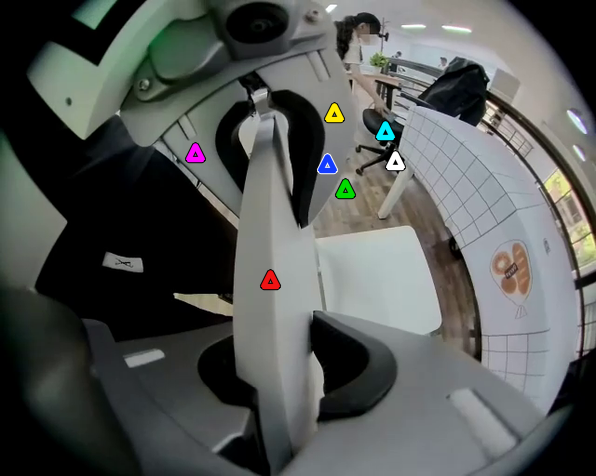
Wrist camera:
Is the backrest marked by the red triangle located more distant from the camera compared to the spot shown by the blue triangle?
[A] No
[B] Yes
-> A
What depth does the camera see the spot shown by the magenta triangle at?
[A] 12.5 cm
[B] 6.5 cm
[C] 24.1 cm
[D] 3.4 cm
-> B
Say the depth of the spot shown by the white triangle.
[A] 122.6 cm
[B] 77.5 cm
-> A
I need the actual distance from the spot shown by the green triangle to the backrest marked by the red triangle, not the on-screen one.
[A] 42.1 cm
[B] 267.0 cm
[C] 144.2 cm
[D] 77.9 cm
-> C
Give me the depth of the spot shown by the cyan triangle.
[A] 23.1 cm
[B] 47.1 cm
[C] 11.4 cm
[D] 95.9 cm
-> D
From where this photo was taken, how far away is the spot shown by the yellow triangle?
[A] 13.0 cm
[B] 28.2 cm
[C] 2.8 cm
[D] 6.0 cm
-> D
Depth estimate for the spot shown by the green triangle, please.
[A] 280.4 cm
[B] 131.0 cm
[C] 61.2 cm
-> B
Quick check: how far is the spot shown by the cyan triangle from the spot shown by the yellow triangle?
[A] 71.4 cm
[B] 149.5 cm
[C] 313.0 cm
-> B
